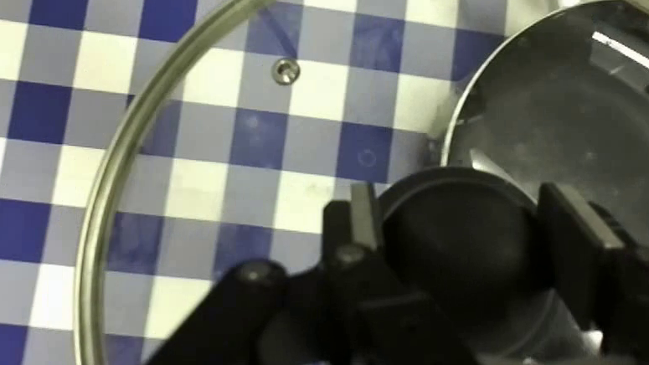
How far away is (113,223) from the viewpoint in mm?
222

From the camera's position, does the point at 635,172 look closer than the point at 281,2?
Yes

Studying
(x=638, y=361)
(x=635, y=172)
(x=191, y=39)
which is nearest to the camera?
(x=638, y=361)

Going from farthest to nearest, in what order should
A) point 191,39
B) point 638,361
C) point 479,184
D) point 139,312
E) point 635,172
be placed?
point 139,312 → point 191,39 → point 635,172 → point 479,184 → point 638,361

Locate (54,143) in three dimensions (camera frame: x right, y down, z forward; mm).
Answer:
(-197, -29, 453)

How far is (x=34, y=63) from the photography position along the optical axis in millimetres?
456

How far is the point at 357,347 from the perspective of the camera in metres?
0.106

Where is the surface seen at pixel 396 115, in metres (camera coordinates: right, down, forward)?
(0.055, -0.052, 0.465)

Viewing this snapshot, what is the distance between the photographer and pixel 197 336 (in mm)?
102

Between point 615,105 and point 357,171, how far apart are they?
267 millimetres

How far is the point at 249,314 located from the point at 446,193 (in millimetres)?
74

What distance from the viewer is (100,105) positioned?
0.456 metres

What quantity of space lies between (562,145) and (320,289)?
0.122 metres

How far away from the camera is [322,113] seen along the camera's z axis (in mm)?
465

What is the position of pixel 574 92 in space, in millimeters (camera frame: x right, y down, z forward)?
(87, -31, 211)

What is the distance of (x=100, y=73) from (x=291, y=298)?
38.9 centimetres

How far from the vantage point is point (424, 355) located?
0.298 feet

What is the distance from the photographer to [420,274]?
6.01 inches

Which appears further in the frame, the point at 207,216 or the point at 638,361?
the point at 207,216

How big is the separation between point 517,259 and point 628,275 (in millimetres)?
34

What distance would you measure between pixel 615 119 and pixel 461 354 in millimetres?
148

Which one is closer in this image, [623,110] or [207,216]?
[623,110]

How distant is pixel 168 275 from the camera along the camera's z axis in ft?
1.485
